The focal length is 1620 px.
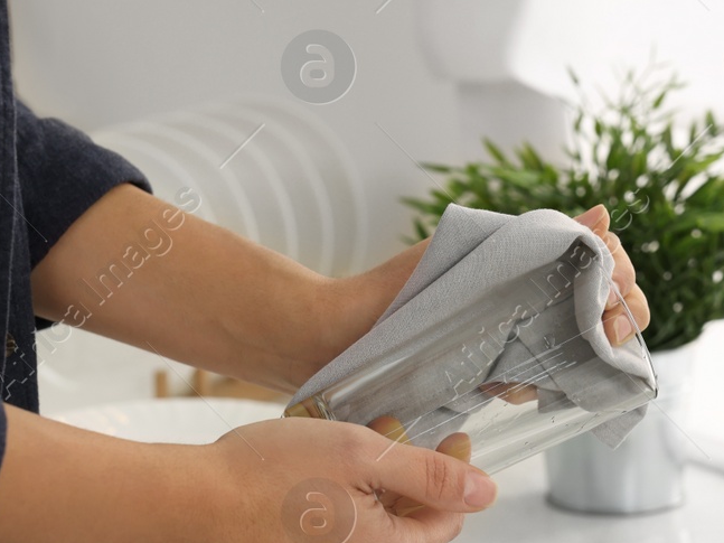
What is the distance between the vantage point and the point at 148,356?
143 cm

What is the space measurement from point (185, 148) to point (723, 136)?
472 millimetres

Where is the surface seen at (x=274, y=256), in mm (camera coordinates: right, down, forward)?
(-38, -6, 720)

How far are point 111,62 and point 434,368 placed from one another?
87 centimetres

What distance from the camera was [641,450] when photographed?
41.6 inches

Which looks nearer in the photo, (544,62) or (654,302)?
(654,302)

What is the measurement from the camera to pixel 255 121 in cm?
146

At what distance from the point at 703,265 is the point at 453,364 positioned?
19.0 inches

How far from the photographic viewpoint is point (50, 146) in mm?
703

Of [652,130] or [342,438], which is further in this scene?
[652,130]

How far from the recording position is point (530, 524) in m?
1.06

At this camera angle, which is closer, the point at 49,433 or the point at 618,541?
the point at 49,433

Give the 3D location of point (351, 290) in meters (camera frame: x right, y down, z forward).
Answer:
(0.00, 0.01, 0.70)

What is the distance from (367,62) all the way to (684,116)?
0.30 metres

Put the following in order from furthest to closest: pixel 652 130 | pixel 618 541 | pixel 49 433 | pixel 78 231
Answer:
pixel 652 130, pixel 618 541, pixel 78 231, pixel 49 433

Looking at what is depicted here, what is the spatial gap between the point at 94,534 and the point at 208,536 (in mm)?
35

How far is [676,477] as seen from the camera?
108 centimetres

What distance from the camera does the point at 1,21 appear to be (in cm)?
58

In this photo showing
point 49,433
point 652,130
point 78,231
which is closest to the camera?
point 49,433

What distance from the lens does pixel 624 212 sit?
1057 mm

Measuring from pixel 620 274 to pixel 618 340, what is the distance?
5 centimetres

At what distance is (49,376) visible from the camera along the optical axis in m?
1.42

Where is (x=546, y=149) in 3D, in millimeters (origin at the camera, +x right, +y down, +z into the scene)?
(166, -110, 1448)
